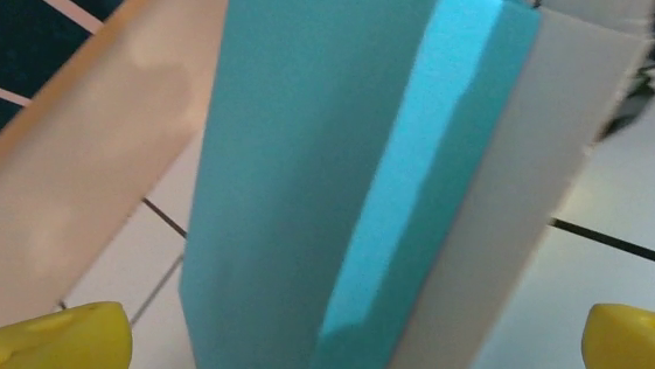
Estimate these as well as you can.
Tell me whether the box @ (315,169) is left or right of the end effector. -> Left
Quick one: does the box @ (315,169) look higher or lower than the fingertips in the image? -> Higher
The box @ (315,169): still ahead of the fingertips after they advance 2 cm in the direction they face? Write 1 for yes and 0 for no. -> 1
